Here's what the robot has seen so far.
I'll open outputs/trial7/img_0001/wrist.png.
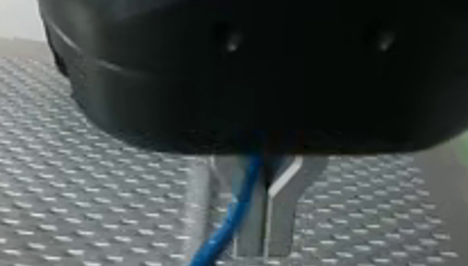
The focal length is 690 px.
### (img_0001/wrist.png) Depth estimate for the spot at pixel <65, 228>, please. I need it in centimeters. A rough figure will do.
36 cm

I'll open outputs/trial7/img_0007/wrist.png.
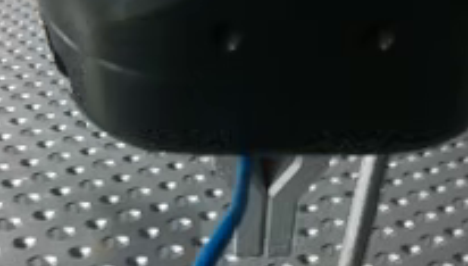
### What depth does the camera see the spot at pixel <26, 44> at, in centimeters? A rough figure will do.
44 cm

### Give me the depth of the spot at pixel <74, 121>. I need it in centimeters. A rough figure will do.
34 cm

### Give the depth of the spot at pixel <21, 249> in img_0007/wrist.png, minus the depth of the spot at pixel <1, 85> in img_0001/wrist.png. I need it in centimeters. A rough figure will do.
-32 cm

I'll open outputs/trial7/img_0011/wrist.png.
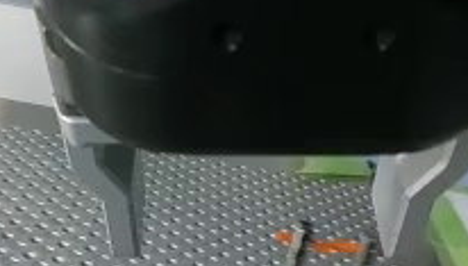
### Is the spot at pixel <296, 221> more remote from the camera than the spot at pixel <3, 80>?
no

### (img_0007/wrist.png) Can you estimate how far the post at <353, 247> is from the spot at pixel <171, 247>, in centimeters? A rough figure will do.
7 cm

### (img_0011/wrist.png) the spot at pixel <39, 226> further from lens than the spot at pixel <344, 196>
no

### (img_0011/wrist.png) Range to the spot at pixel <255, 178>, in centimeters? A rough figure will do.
66 cm

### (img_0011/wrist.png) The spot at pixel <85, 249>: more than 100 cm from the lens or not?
no

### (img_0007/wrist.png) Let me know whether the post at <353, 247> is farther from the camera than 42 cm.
no

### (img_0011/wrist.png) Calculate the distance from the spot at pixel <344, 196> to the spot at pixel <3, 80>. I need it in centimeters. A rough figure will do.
74 cm

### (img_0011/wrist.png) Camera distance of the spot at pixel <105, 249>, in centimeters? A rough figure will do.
50 cm

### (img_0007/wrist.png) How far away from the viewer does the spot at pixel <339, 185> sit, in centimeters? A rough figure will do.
31 cm

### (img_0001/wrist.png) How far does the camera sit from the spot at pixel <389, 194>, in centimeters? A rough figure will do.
46 cm

